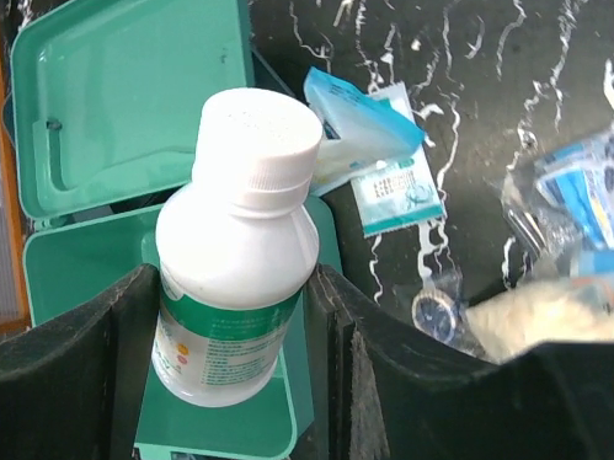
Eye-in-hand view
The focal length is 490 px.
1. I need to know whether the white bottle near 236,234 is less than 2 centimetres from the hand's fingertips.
no
